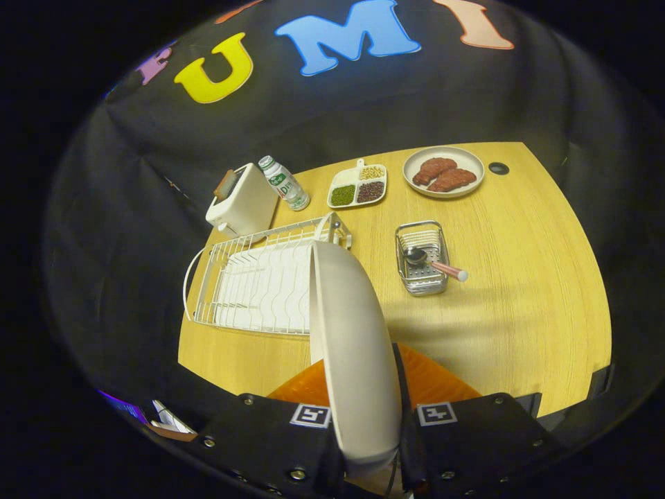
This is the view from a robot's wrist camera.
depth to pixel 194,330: 585mm
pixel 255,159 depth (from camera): 733mm
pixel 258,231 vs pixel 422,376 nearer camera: pixel 422,376
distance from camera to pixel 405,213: 460mm
